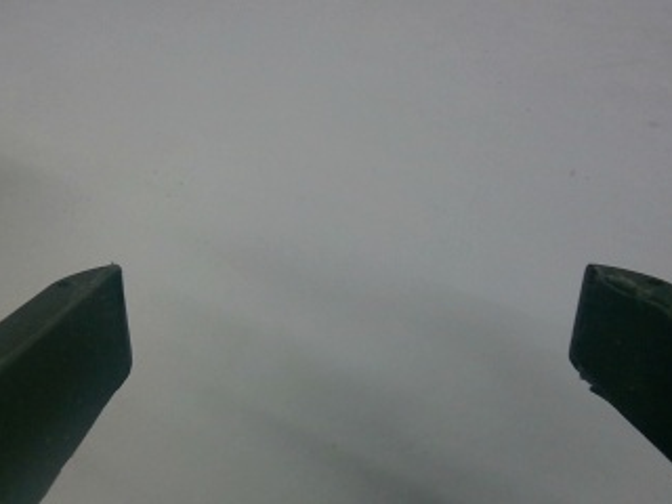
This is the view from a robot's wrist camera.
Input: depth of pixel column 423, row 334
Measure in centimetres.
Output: around 15.1 centimetres
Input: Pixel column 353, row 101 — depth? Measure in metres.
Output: around 0.225 metres
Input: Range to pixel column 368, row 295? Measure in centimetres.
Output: around 16.0 centimetres
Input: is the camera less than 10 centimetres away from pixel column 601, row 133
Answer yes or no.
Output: no
